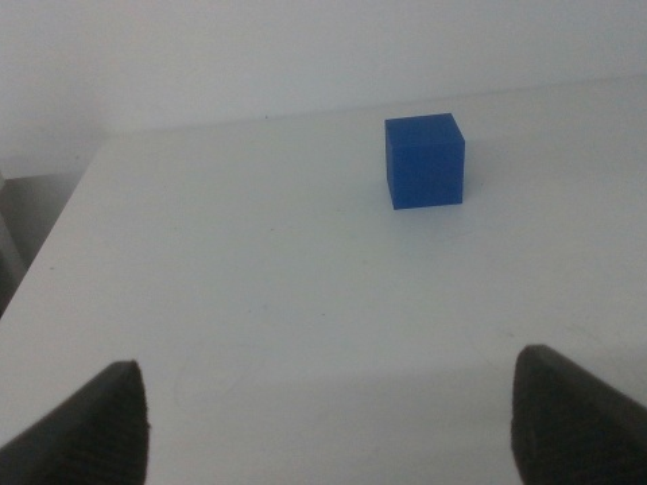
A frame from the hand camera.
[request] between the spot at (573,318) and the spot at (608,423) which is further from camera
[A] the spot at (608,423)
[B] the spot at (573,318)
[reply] B
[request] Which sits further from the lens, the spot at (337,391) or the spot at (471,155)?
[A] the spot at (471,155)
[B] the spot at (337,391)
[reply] A
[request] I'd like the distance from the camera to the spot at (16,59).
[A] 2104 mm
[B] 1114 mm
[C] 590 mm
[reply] C
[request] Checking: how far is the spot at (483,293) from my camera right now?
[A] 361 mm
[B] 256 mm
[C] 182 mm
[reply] A
